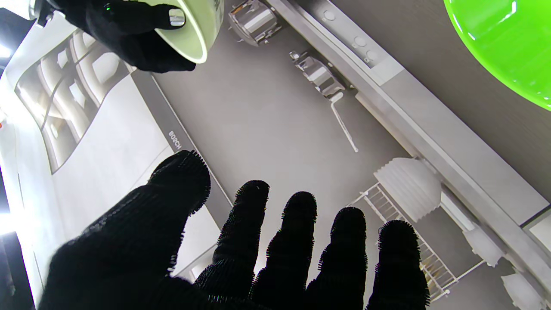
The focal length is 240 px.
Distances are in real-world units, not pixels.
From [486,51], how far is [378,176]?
257mm

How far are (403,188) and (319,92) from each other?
242 mm

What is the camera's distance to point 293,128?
481 mm

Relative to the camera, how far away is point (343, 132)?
453mm

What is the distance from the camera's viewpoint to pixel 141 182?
570 millimetres

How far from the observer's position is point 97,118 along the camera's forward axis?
0.656 m

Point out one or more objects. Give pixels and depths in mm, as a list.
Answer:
- bowl (508,47): 178 mm

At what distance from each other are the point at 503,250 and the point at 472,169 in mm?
131

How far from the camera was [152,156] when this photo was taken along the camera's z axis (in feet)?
1.857

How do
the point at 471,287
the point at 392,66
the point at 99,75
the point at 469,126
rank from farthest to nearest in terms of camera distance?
the point at 99,75, the point at 392,66, the point at 469,126, the point at 471,287

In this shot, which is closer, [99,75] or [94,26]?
[94,26]

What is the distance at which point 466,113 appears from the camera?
38.2cm

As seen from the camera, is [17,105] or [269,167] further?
[17,105]

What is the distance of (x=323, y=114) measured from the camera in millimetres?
472

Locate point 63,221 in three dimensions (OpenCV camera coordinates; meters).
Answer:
(-0.592, 0.164, 0.671)

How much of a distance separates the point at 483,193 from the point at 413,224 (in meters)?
0.119

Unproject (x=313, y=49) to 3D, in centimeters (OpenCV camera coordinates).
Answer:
(9.8, -25.2, 51.2)

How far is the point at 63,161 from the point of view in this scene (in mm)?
717
